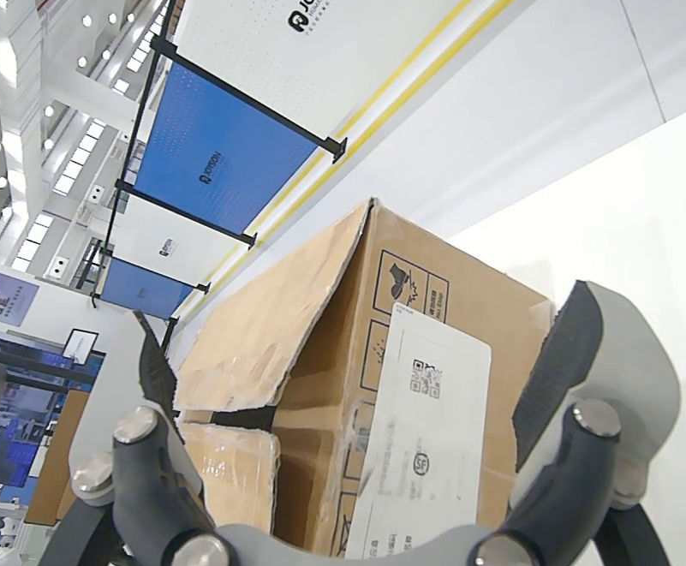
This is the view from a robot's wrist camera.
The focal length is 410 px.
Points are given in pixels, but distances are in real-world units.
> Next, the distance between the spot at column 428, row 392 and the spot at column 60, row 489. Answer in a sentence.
Between the spot at column 428, row 392 and the spot at column 60, row 489, the distance is 44 inches.
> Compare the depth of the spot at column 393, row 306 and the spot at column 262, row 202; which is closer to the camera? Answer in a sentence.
For the spot at column 393, row 306 versus the spot at column 262, row 202, closer to the camera is the spot at column 393, row 306.
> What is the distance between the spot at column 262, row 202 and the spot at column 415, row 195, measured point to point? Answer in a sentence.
The segment joining the spot at column 262, row 202 and the spot at column 415, row 195 has a length of 67 inches.
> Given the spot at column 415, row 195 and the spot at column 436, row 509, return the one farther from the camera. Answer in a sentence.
In terms of distance to the camera, between the spot at column 415, row 195 and the spot at column 436, row 509 the larger belongs to the spot at column 415, row 195.
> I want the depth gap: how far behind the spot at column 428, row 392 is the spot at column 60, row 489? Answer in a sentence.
The camera's distance to the spot at column 60, row 489 is greater than its distance to the spot at column 428, row 392 by 30 inches.
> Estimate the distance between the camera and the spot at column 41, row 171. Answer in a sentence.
The estimated depth of the spot at column 41, row 171 from the camera is 213 inches.
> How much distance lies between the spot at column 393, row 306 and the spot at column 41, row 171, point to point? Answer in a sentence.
The spot at column 393, row 306 and the spot at column 41, row 171 are 264 inches apart.
